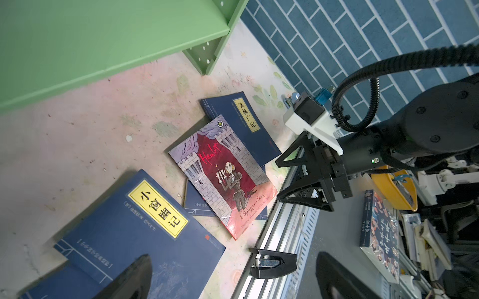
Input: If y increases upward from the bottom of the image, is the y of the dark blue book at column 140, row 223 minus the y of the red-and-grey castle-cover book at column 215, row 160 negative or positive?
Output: Negative.
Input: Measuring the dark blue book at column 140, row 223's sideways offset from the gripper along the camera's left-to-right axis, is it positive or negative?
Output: Negative.
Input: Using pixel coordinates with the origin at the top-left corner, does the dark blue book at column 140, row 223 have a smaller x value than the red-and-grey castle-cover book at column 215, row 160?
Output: Yes.
